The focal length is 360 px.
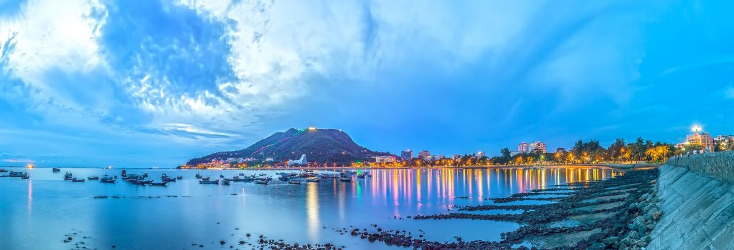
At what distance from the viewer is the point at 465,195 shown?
166 ft

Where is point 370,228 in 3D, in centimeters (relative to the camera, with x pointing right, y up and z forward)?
(29, -770, 2677)

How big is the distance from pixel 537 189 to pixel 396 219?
32594 mm

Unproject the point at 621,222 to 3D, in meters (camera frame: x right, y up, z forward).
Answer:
(11.76, -4.49, 16.67)

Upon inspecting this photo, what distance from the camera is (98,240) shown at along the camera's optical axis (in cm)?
2455

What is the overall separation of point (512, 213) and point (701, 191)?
20.3 m

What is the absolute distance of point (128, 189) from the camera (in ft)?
234

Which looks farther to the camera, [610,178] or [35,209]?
[610,178]

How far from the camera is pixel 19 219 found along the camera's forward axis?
113 ft

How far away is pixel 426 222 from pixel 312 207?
16.5 meters

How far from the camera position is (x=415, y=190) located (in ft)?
208

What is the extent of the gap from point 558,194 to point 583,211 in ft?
67.8

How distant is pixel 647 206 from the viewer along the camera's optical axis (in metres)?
16.9

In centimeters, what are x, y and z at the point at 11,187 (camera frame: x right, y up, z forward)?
(-7440, -1305, 7556)

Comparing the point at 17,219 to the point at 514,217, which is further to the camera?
the point at 17,219

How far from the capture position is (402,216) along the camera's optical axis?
108 feet

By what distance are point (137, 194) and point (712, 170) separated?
69503 mm

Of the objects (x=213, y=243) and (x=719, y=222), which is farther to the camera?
(x=213, y=243)

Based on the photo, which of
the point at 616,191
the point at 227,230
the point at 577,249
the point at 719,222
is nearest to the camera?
the point at 719,222

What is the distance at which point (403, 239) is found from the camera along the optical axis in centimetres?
2180

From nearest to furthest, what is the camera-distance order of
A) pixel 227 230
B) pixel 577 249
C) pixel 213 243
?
pixel 577 249 < pixel 213 243 < pixel 227 230

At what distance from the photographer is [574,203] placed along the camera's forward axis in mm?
32562

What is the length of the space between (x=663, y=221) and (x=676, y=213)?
1.70ft
